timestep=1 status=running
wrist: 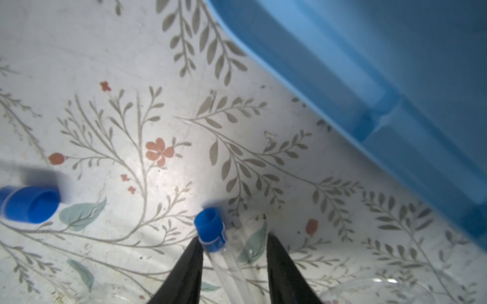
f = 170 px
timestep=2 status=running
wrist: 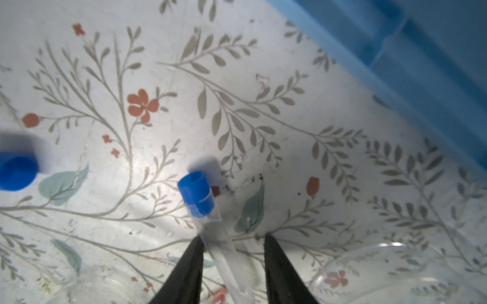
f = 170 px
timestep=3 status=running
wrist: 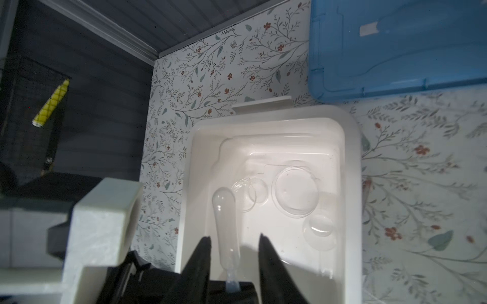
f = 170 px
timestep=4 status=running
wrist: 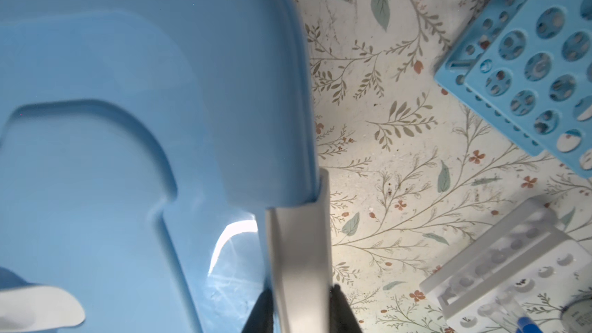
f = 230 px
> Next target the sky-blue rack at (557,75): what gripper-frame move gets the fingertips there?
6.9 inches right, 2.8 inches up, 4.1 inches forward
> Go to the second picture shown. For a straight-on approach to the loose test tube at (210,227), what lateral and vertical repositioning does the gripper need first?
0.4 inches left, 0.6 inches up
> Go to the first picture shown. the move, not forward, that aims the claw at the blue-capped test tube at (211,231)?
0.4 inches left, 0.6 inches up
